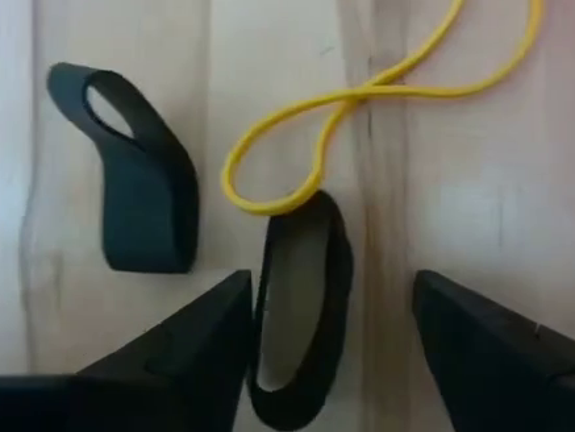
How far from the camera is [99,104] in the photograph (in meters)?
0.111

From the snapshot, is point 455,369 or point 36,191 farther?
point 36,191

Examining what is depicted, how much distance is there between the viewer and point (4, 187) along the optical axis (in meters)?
0.123

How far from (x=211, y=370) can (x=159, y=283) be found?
5.0cm

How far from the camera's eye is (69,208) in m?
0.119

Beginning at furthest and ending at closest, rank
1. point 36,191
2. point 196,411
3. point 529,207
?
point 36,191
point 529,207
point 196,411

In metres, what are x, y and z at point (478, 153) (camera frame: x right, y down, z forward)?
(0.046, -0.015, 0.101)

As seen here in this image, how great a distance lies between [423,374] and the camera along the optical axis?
0.340 feet

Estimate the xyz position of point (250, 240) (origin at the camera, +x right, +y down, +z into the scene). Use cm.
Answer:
(-0.9, 0.6, 11.0)

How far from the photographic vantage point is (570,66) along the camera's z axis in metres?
0.097

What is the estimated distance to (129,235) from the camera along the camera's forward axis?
0.105 m

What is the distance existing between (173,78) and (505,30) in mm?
84

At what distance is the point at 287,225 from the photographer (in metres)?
0.106

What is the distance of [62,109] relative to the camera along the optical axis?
3.92 inches

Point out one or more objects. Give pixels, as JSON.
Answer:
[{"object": "wide black band", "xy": [296, 302]}, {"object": "thin yellow band", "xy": [362, 92]}]

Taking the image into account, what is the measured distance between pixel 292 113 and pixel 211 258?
0.043 m

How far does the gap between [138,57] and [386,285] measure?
0.089 m

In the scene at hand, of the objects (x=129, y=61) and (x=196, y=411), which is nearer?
(x=196, y=411)
